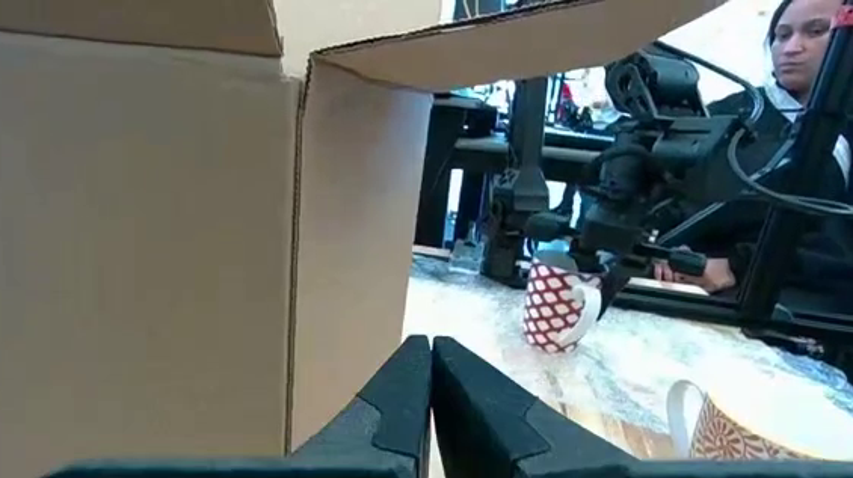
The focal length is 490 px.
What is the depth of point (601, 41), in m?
0.146
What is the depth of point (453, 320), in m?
0.632
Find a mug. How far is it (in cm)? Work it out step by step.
Location: (563, 300)
Edges: (525, 302), (595, 319)
Span in the image = √((595 − 525)² + (319 − 302)²) = 72 px
Real span ≈ 8.0 cm
Depth = focal length × real span ÷ span in the image = 490 × 8.0 ÷ 72 = 54.4 cm
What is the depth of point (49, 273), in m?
0.176
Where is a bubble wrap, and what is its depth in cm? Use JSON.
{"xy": [645, 349], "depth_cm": 60.7}
